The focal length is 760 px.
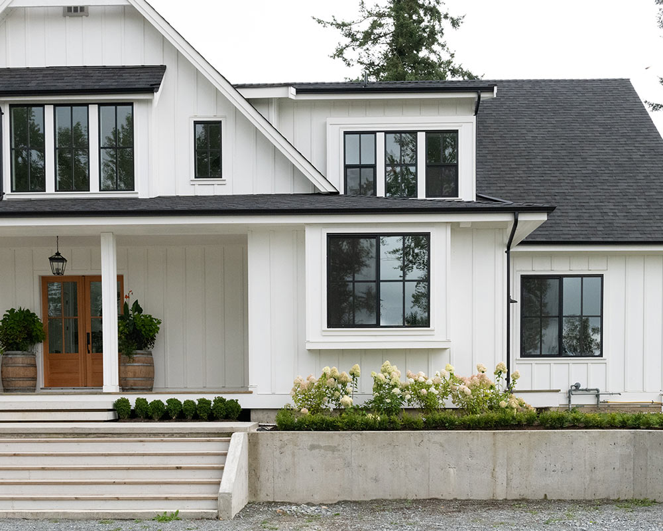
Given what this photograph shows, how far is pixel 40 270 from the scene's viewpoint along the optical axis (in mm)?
14086

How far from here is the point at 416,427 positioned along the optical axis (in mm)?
10102

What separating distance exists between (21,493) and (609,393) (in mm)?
10115

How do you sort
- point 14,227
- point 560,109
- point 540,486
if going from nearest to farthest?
point 540,486
point 14,227
point 560,109

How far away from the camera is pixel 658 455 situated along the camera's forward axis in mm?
9680

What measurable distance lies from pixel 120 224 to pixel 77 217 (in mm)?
648

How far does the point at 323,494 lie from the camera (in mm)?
9727

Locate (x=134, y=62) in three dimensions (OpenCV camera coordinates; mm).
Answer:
(-3449, -3553, 13367)

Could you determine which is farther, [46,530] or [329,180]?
[329,180]

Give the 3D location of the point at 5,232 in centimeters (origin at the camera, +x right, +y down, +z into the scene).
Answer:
(-522, -53, 1221)

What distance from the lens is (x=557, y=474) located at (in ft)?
32.0

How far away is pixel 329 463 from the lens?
976 cm

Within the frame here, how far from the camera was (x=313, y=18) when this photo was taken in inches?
1271

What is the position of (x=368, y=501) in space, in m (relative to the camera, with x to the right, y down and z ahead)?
(0.48, 3.01, 9.72)

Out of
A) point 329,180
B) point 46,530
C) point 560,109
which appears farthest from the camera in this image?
point 560,109

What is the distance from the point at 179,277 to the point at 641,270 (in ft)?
28.2

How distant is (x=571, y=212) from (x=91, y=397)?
9417mm

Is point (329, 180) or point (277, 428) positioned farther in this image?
point (329, 180)

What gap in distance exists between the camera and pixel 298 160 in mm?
12805

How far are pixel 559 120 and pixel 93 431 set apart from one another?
12.2m

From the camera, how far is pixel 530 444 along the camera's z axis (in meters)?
9.77

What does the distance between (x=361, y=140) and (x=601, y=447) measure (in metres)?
7.11

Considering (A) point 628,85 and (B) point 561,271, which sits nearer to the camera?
(B) point 561,271
